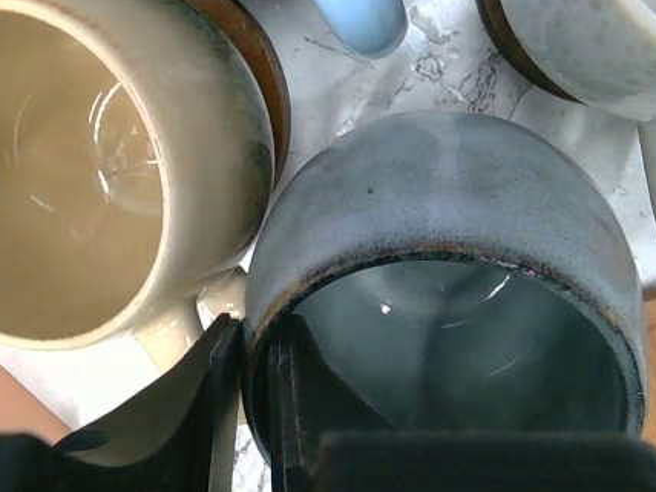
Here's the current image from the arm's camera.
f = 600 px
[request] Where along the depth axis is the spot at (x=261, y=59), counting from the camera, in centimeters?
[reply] Roughly 20.2 centimeters.
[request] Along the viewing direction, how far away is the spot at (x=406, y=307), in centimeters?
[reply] Roughly 18.9 centimeters.
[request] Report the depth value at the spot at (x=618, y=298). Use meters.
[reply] Roughly 0.111 meters.
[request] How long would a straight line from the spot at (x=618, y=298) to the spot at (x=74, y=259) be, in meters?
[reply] Roughly 0.150 meters.
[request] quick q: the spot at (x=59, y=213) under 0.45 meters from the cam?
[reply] Yes.
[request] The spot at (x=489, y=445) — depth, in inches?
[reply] Roughly 1.3 inches.
